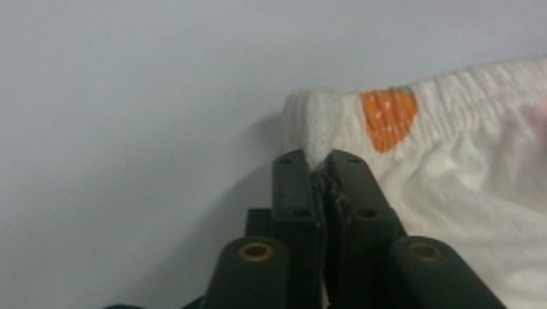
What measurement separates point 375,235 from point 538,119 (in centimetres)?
7.4

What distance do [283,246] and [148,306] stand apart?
0.151ft

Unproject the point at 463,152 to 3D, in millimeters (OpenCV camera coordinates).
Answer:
(51, 0, 112)

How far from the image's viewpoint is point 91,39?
0.133 m

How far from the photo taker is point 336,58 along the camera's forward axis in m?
0.134

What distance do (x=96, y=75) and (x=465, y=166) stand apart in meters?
0.110

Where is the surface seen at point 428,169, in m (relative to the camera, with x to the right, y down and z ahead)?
(0.041, 0.004, 0.109)

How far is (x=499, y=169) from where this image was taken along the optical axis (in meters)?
0.114

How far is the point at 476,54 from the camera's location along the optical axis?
13.5 cm

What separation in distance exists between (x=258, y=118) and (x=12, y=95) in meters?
0.072

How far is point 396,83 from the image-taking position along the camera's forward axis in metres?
0.119

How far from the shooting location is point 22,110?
121mm

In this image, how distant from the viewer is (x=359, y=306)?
0.077 metres

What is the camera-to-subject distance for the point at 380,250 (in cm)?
7.6

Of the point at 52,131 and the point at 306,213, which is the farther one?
the point at 52,131

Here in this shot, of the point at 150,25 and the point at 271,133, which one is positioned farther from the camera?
the point at 150,25

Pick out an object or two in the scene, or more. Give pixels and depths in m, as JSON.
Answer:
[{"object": "garment", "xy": [492, 192], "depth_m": 0.112}]

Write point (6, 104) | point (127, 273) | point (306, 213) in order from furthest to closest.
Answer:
point (6, 104) → point (127, 273) → point (306, 213)
